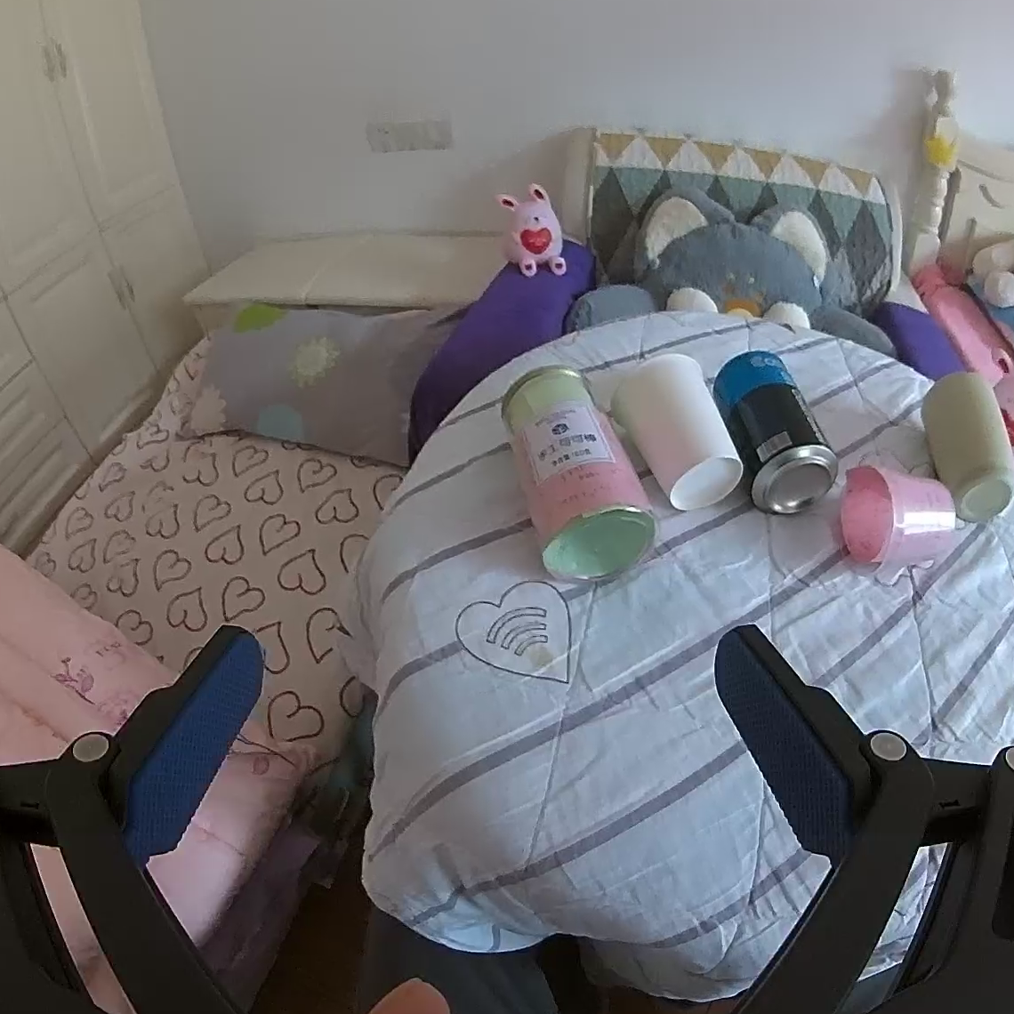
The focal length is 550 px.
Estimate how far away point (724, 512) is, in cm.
33.7
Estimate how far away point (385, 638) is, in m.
0.31
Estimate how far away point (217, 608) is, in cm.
81.7
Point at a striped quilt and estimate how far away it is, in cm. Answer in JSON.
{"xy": [588, 792], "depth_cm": 22.2}
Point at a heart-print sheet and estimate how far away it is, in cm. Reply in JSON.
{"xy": [188, 535], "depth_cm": 94.4}
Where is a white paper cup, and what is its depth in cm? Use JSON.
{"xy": [663, 403], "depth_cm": 33.4}
